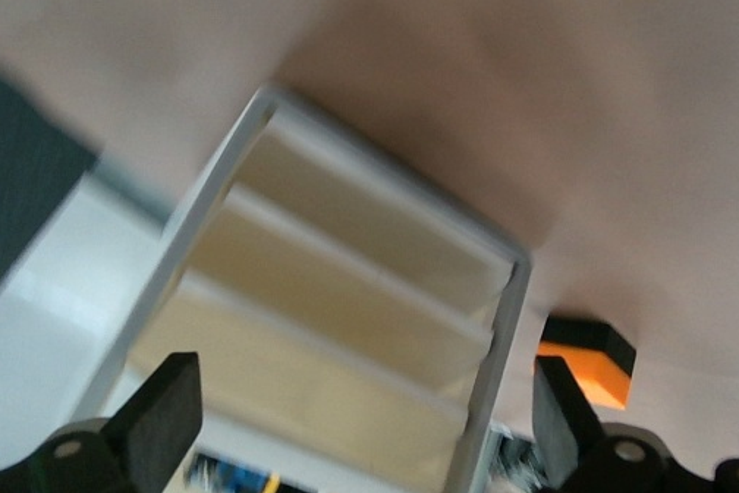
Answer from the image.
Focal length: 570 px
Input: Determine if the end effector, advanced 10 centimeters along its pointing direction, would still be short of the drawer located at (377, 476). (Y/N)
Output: Y
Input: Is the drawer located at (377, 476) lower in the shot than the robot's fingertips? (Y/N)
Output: Y
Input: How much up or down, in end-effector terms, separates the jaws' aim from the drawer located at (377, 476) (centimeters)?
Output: down: 18.3 centimeters
